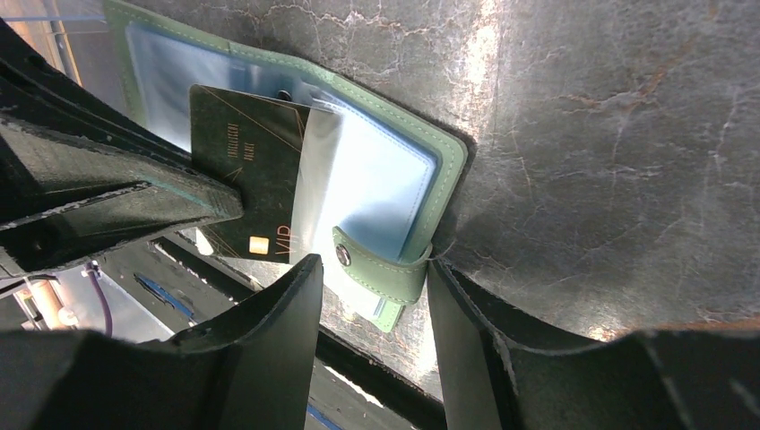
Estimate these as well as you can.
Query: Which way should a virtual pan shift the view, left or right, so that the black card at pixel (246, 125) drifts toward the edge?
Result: right
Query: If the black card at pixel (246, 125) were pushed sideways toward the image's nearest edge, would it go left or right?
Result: left
